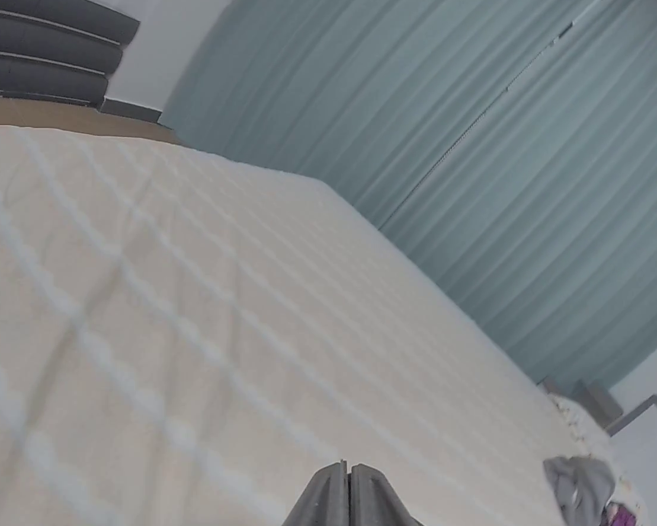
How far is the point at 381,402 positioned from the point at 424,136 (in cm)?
143.9

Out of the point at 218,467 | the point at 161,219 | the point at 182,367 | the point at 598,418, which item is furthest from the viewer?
the point at 598,418

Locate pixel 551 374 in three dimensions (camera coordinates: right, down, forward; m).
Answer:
(1.303, 0.610, 1.444)

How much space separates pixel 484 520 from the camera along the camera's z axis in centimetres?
26.8

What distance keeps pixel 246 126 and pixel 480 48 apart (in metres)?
1.32

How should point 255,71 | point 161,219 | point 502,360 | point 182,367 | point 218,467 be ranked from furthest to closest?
point 255,71
point 502,360
point 161,219
point 182,367
point 218,467

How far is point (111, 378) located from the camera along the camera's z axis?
176 millimetres

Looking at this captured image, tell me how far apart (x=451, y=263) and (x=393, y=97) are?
0.90 meters

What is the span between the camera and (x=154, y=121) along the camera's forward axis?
6.140 feet

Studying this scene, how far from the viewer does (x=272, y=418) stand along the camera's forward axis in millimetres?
237

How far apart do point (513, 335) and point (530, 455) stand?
1.12 metres

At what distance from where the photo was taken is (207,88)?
1761 millimetres

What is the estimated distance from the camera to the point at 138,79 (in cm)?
156.8

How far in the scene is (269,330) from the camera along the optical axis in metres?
0.33

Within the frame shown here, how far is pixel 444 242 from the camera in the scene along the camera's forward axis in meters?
1.53

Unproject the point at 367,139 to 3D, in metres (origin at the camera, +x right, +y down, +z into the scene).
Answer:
(0.190, -0.640, 1.556)

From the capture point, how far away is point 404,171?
1.53 metres

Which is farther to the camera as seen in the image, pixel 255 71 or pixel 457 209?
pixel 255 71

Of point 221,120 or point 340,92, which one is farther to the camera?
point 221,120

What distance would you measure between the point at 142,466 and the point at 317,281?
1.269 feet

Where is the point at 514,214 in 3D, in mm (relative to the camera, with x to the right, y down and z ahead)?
(924, -271, 1397)

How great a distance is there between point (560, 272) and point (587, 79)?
1.02 m
